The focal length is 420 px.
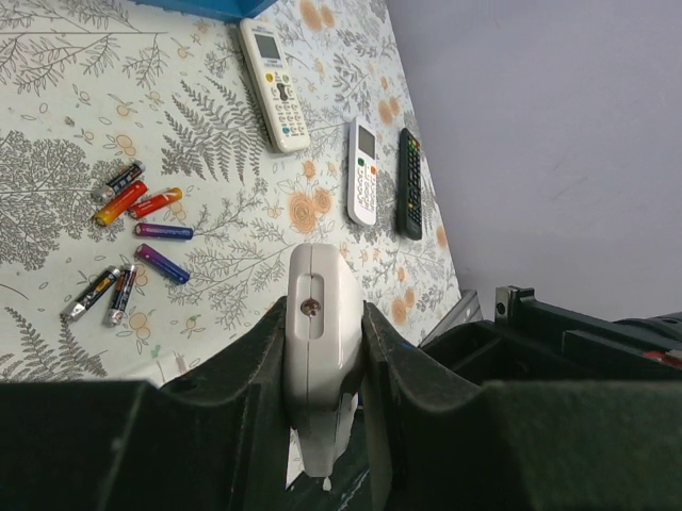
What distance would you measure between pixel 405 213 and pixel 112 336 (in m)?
0.428

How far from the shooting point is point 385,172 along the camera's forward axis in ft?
2.016

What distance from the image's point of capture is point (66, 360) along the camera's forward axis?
0.841 ft

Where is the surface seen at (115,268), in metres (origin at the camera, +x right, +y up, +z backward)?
(-0.146, -0.006, -0.280)

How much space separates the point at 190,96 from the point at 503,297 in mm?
304

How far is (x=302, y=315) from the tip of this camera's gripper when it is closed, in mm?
43

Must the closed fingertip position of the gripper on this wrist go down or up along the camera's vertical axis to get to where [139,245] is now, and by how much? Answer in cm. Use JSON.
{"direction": "up", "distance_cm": 2.8}

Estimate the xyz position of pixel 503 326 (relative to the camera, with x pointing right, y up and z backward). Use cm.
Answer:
(8.4, -3.3, -20.4)

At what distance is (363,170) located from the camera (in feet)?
1.729

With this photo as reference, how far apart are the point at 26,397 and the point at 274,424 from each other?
0.061 metres

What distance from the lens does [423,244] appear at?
68.0 cm

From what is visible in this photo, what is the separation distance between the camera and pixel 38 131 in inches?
10.34

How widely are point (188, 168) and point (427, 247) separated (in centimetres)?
44.8

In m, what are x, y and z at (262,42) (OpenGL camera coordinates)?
(-0.069, 0.215, -0.410)

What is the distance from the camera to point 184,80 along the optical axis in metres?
0.357

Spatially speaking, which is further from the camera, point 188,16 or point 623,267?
point 623,267

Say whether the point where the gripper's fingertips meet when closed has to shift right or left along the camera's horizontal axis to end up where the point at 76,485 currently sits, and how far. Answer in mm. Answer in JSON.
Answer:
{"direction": "left", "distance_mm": 17}

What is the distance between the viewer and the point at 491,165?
731 millimetres

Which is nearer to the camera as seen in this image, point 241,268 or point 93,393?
point 93,393

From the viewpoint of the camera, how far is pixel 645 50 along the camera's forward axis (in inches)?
22.63

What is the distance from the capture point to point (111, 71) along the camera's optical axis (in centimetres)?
30.6

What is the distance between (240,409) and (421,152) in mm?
726

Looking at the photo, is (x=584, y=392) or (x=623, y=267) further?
(x=623, y=267)

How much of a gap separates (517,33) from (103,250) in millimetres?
679

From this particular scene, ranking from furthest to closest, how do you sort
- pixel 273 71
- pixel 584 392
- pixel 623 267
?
1. pixel 623 267
2. pixel 273 71
3. pixel 584 392

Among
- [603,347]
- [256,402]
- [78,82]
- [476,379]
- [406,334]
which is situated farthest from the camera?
[406,334]

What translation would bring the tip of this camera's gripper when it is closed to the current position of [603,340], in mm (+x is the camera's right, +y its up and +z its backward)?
(105, -13, -8)
